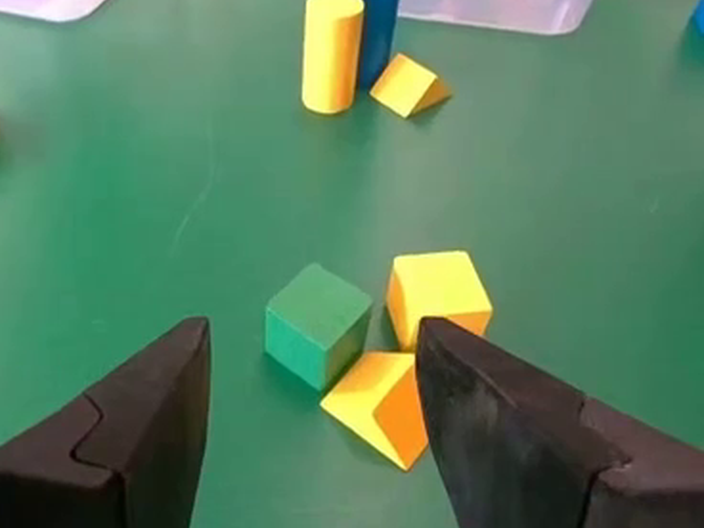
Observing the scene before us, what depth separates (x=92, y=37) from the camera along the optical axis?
39.6cm

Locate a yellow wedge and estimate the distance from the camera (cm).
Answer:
(375, 406), 21.9 cm

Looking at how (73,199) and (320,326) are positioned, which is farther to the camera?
(73,199)

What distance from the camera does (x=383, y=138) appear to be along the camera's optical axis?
0.349 metres

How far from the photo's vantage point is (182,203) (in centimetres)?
30.2

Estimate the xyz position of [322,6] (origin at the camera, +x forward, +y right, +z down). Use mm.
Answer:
(316, -16, -133)

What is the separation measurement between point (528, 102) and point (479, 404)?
327 mm

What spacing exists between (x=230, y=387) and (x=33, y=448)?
185 mm

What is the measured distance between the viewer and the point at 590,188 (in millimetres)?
336

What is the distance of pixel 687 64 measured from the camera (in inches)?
16.59

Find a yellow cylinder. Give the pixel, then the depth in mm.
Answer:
(331,52), 327 mm

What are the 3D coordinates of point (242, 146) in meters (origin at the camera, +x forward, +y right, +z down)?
(0.334, -0.061, -0.065)

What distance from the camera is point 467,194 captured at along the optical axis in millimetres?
325

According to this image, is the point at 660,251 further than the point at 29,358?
Yes

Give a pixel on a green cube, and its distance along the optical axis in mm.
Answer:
(316, 322), 225 mm

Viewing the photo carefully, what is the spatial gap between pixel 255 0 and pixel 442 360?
1.343 ft

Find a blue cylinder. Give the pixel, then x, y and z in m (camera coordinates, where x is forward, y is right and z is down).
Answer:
[375, 22], at (0.343, 0.012, -0.134)

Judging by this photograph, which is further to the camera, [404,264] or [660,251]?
[660,251]

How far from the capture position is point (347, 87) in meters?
0.349

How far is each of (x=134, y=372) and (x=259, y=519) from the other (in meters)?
0.149

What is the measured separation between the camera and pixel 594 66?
412 millimetres
